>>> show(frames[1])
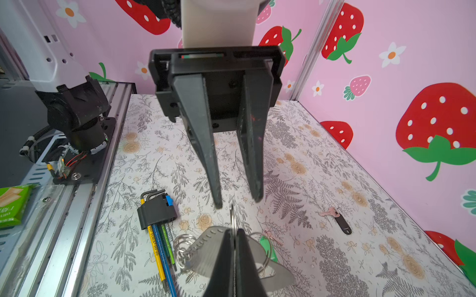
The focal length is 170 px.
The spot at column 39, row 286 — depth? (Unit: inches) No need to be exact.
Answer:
9 inches.
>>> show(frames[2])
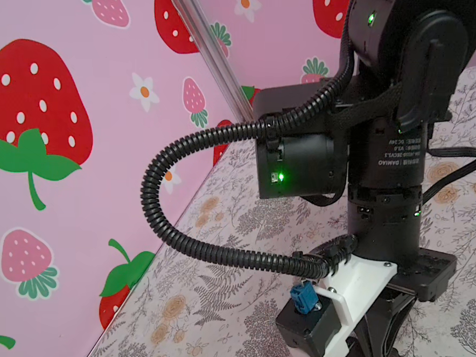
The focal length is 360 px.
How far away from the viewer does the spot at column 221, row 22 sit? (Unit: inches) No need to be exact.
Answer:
33 inches.
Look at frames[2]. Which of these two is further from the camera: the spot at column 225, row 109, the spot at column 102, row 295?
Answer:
The spot at column 225, row 109.
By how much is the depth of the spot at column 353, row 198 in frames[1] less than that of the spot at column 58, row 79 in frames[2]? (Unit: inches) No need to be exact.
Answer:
7 inches.
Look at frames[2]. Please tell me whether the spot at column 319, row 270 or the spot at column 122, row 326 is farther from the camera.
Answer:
The spot at column 122, row 326.
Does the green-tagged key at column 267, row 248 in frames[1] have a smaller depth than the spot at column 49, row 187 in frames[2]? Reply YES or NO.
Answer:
YES.
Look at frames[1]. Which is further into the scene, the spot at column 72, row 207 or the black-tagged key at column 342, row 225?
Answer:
The black-tagged key at column 342, row 225.
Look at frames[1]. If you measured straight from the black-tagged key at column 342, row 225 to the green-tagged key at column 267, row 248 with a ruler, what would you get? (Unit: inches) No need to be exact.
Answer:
8 inches.
